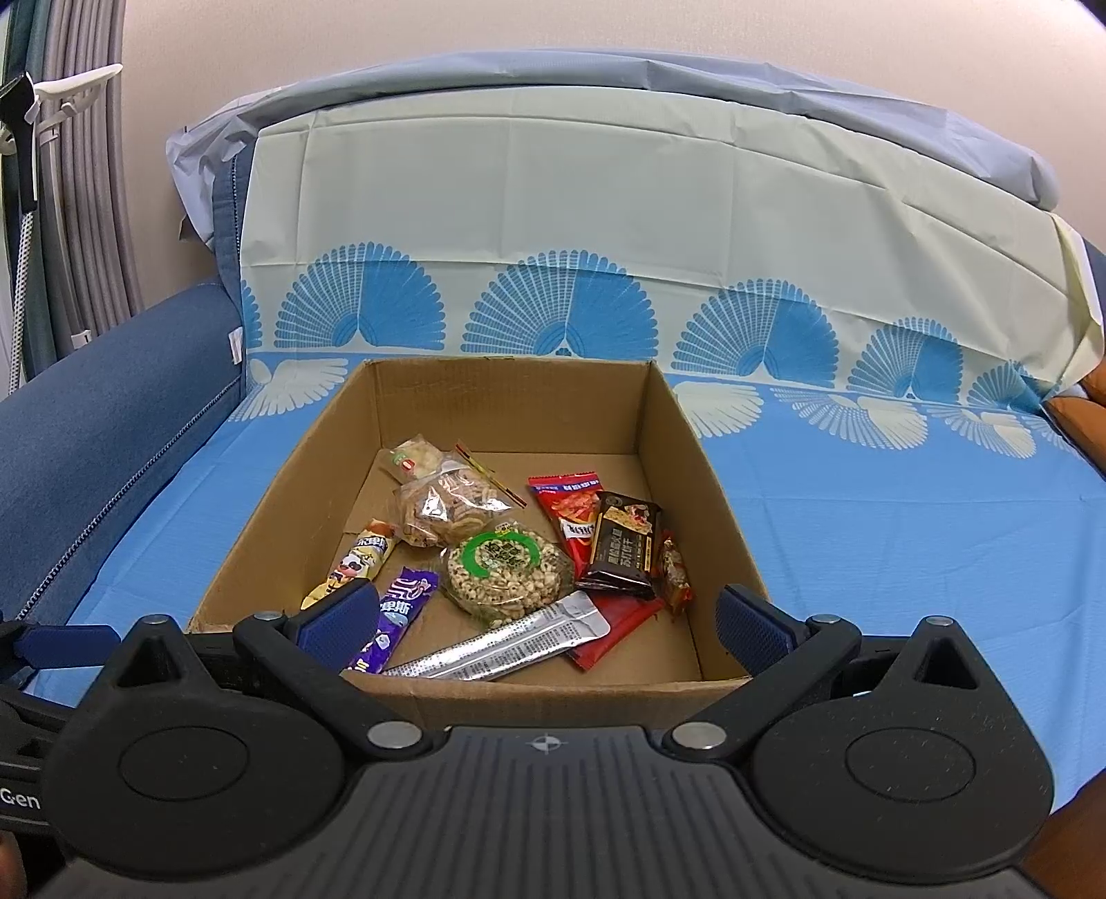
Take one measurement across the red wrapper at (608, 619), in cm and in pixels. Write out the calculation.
True size ≈ 3.4 cm
Opposite edges: (592, 600), (624, 638)
Size in pixels = √((624 − 592)² + (638 − 600)²) = 50 px
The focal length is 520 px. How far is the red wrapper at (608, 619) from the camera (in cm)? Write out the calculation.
Distance = focal length × true size ÷ size in pixels = 520 × 3.4 ÷ 50 = 35.4 cm
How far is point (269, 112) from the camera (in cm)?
59.6
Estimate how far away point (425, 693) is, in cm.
18.8
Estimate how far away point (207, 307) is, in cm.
62.2
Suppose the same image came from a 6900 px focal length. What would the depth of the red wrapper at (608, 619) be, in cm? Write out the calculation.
Distance = focal length × true size ÷ size in pixels = 6900 × 3.4 ÷ 50 = 469.2 cm
